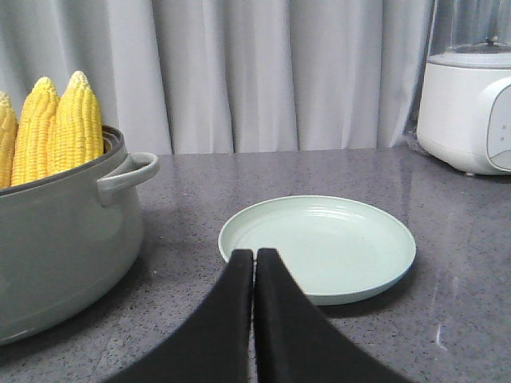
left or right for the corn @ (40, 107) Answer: left
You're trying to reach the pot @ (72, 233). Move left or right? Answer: left
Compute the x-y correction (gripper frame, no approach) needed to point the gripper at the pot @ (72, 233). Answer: 14.1 cm left and 8.0 cm down
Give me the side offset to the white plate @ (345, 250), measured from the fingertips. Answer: 9.8 cm right
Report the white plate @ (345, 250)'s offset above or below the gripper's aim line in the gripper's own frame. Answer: 15.2 cm down
